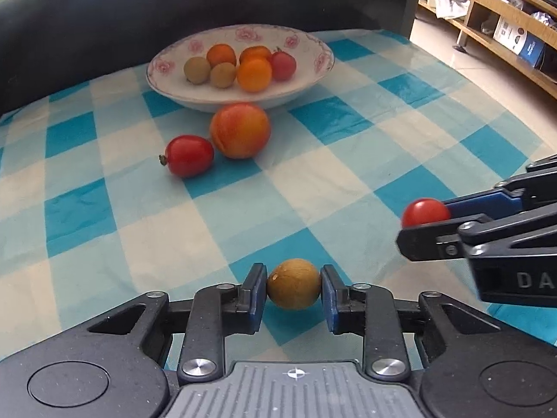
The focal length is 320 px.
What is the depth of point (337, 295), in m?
0.113
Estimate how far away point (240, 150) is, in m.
0.222
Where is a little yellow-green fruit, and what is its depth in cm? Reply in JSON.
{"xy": [292, 286], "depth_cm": 14.5}
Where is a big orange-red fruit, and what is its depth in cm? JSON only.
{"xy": [240, 127], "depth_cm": 21.3}
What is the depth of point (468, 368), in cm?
5.3
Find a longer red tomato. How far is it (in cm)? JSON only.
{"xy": [190, 154], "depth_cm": 21.4}
